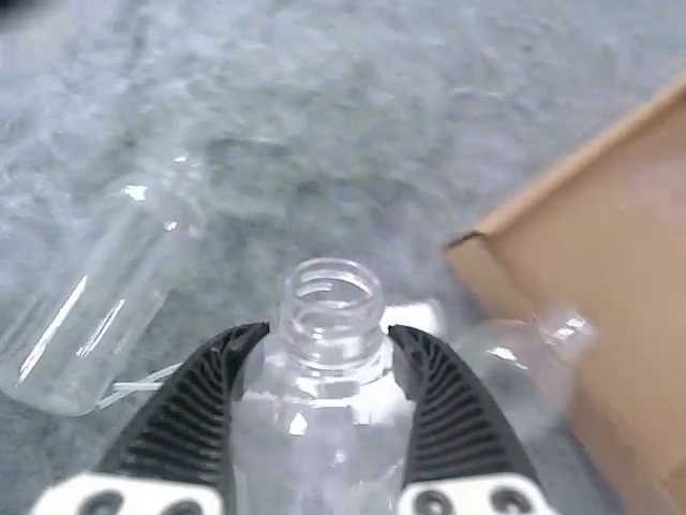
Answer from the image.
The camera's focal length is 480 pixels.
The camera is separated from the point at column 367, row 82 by 24.6 centimetres.
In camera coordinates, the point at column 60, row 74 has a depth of 23.0 centimetres.
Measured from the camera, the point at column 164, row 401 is 9.5 centimetres away.
